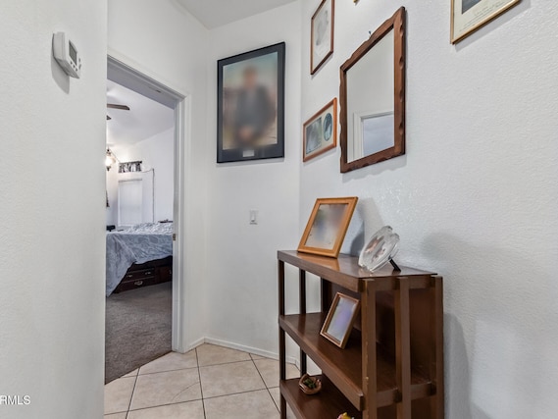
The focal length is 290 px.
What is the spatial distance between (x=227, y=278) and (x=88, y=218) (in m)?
1.41

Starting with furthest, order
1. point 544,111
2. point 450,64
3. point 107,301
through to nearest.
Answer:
point 107,301
point 450,64
point 544,111

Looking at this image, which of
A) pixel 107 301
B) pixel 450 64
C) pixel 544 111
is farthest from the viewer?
pixel 107 301

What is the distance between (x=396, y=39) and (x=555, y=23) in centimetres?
51

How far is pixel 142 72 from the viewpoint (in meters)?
1.93

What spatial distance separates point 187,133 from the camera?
2319 millimetres

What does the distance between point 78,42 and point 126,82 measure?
1.16 meters

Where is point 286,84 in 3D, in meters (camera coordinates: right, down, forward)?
(0.06, -0.95, 2.22)

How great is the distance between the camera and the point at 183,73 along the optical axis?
7.52ft

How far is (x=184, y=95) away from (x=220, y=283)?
60.8 inches

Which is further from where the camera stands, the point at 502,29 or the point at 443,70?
the point at 443,70

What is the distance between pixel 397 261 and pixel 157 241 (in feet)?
13.0

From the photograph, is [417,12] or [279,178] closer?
[417,12]

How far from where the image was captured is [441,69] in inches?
33.6

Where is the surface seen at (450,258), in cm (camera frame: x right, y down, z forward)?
(47, 14, 81)

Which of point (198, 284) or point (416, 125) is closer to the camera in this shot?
point (416, 125)

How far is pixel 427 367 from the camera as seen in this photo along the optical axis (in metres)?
0.84

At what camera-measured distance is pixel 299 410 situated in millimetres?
1145

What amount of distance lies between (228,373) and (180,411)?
45 centimetres

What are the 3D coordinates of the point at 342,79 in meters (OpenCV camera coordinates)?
(0.31, -0.63, 1.43)

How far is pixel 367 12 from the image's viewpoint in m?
1.26

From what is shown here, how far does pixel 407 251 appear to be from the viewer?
976mm

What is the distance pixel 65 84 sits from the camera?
95cm
